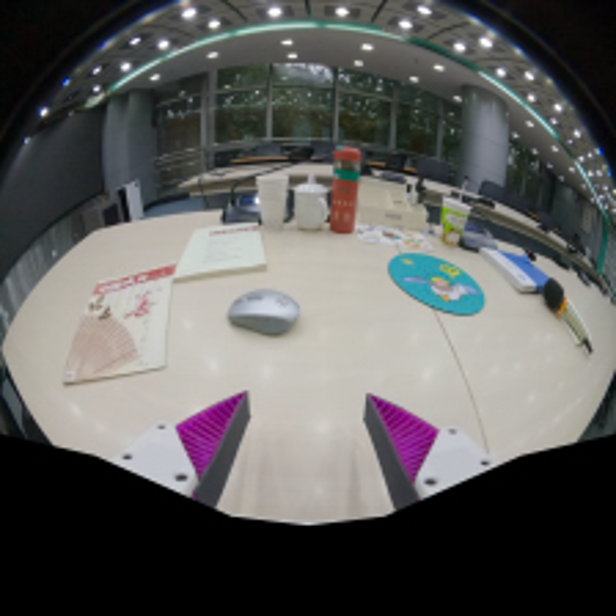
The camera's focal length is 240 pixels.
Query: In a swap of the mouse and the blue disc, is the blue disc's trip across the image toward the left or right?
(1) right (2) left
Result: 2
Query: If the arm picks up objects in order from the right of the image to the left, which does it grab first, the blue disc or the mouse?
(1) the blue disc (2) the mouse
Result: 1
